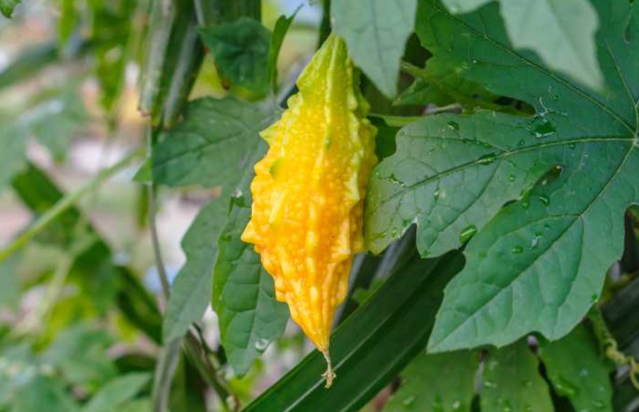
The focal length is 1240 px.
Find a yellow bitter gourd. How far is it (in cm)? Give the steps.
Position in the image: (315, 194)
Edges: (327, 386), (332, 35)
Size in the image = sqrt((332 - 327)^2 + (386 - 35)^2) = 351 px
Physical size ≈ 11.0 cm
Distance = focal length * physical size / size in the image = 1240 * 11.0 / 351 = 38.9 cm
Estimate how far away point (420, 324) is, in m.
0.456
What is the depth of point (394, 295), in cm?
45.7
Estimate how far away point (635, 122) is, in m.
0.408
